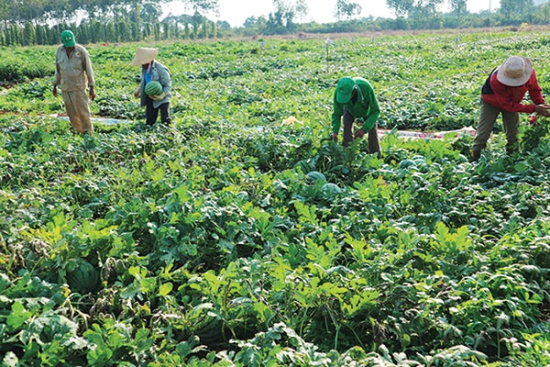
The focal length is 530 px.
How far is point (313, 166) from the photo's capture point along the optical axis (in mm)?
6633

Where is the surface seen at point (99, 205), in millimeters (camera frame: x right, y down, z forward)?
(-1868, 239, 5617)

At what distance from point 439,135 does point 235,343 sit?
256 inches

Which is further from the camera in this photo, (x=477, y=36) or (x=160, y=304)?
(x=477, y=36)

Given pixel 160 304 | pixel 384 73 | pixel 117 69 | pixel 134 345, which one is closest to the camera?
pixel 134 345

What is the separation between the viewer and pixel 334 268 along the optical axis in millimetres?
3732

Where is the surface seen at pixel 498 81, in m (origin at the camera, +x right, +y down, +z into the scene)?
(2.72, -1.24, 6.42)

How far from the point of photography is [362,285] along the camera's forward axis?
3754mm

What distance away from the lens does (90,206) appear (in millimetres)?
5559

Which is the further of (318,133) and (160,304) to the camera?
(318,133)

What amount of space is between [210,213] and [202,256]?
398mm

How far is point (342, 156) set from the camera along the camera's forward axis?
6.65m

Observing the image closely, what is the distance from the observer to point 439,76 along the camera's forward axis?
604 inches

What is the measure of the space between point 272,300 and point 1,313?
176 centimetres

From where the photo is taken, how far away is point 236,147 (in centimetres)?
740

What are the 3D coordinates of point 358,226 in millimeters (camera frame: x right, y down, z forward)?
(752, 382, 4734)

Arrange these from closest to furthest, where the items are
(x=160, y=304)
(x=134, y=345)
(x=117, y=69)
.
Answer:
(x=134, y=345) → (x=160, y=304) → (x=117, y=69)

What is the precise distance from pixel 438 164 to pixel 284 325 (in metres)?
3.61

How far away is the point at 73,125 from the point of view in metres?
9.28

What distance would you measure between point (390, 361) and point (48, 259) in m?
2.63

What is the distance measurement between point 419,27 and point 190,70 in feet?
207

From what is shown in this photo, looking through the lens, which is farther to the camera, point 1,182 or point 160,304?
point 1,182

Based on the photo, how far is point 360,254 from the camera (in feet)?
13.1
